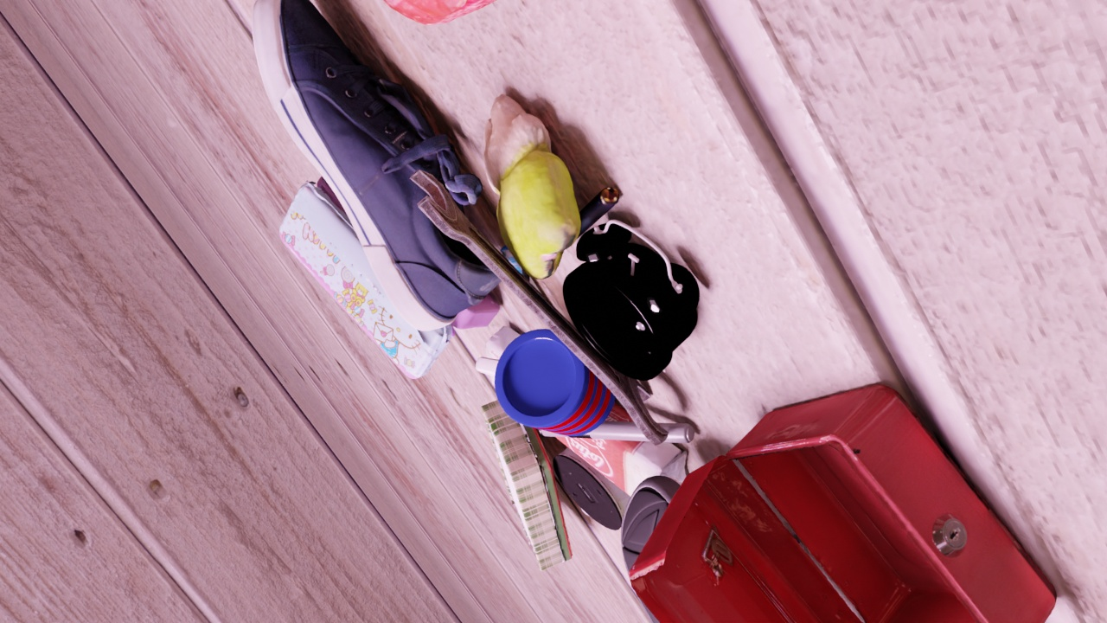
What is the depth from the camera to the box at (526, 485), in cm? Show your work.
Edges: (494, 400), (549, 567)
Physical span across the view ~ 19.8 cm
Span in pixels = sqrt((549 - 494)**2 + (567 - 400)**2) = 176 px
Focal length ~ 790 px
Depth = focal length * physical span / span in pixels = 790 * 19.8 / 176 = 88.9 cm
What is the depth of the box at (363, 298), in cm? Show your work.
Edges: (291, 200), (436, 359)
Physical span across the view ~ 20.5 cm
Span in pixels = sqrt((436 - 291)**2 + (359 - 200)**2) = 215 px
Depth = focal length * physical span / span in pixels = 790 * 20.5 / 215 = 75.3 cm
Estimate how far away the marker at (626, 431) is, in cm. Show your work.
Edges: (539, 431), (694, 434)
Physical span across the view ~ 12.7 cm
Span in pixels = sqrt((694 - 539)**2 + (434 - 431)**2) = 155 px
Depth = focal length * physical span / span in pixels = 790 * 12.7 / 155 = 64.7 cm
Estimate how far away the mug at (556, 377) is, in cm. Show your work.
Edges: (510, 341), (595, 430)
Physical span across the view ~ 9.9 cm
Span in pixels = sqrt((595 - 510)**2 + (430 - 341)**2) = 123 px
Depth = focal length * physical span / span in pixels = 790 * 9.9 / 123 = 63.6 cm
